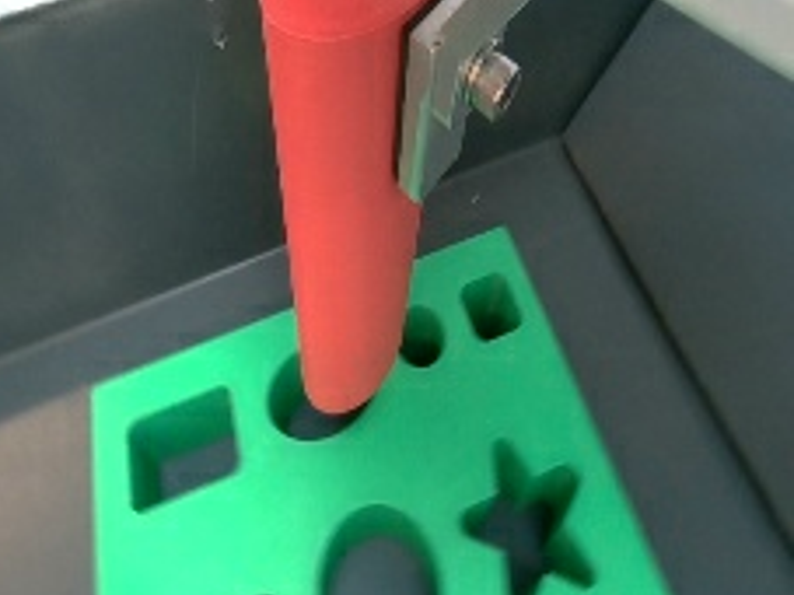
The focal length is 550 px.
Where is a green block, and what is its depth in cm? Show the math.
Pixel: (215, 523)
Opposite edges: (96, 449), (603, 449)
Size in the image = 603 - 96 = 507 px
Actual size ~ 24.1 cm
Depth = focal length * actual size / size in the image = 550 * 24.1 / 507 = 26.1 cm
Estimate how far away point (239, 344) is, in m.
0.28
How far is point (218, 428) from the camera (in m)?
0.30
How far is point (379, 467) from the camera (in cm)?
25.3
